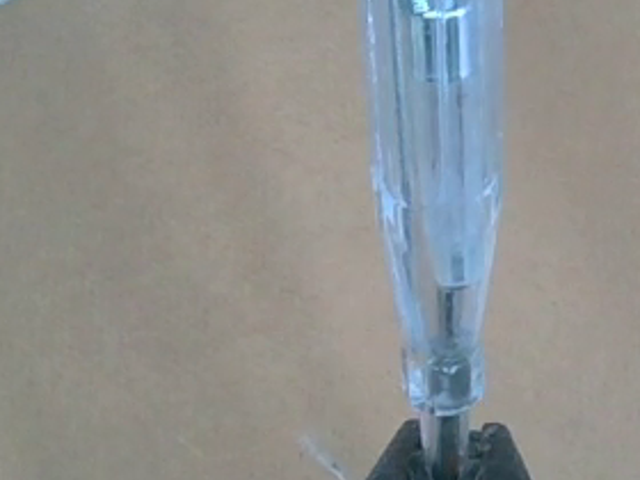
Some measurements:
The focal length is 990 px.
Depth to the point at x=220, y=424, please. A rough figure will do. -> Maybe 29 cm.
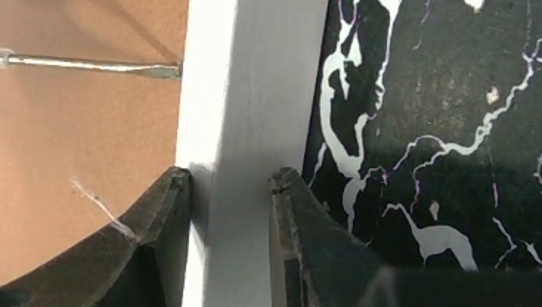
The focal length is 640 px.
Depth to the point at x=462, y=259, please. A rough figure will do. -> Maybe 12 cm.
